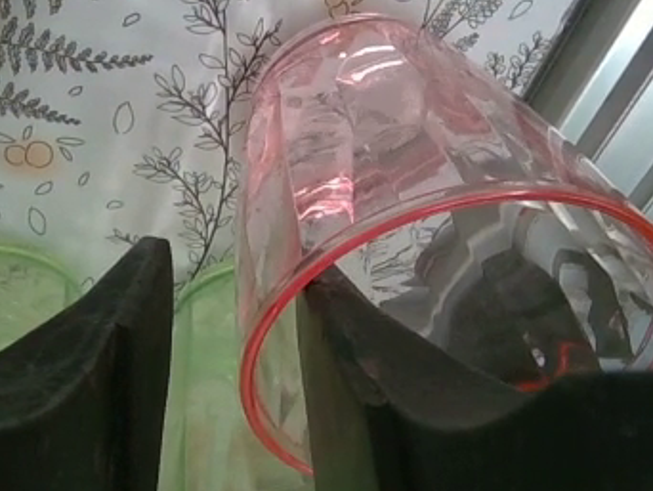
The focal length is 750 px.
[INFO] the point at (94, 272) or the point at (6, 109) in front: The point at (6, 109)
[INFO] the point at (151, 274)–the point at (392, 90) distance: 68 millimeters
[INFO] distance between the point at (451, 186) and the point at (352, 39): 75 millimeters
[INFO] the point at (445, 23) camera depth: 200 millimeters
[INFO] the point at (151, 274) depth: 119 millimeters
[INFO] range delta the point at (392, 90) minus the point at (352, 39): -26 millimeters
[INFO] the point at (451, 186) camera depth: 123 millimeters
